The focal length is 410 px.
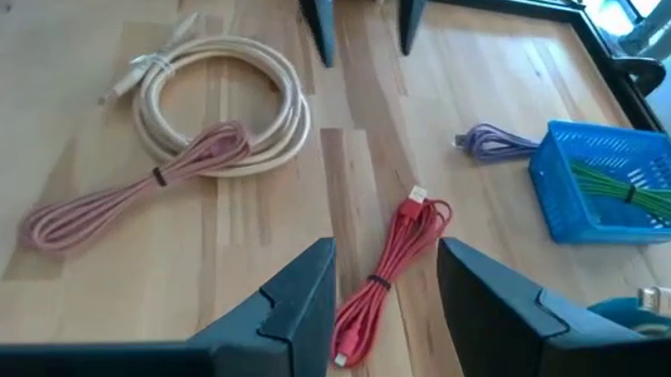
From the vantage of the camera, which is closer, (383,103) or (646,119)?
(383,103)

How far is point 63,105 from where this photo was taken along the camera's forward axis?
1.072 feet

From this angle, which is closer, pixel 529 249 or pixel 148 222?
pixel 148 222

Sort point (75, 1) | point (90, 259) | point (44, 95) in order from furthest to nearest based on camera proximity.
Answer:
point (75, 1), point (44, 95), point (90, 259)

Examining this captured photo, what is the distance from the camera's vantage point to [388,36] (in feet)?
1.529

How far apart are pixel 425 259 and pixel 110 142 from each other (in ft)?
0.868

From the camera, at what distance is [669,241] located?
0.394 metres

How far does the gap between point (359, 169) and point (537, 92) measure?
0.272 meters

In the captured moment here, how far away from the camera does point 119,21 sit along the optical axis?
1.261 ft

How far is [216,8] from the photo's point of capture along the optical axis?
0.424m

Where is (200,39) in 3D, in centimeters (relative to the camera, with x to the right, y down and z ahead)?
(-12.1, -13.4, 36.8)

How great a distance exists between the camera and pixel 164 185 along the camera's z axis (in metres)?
0.298

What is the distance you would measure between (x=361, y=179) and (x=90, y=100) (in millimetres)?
231

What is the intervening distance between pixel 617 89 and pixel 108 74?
1.929 ft

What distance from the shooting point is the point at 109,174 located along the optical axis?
30.7cm

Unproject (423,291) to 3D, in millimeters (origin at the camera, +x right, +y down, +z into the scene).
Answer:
(69, 80, 316)

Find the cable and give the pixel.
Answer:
(383, 276)

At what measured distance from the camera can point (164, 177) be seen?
29.6 centimetres
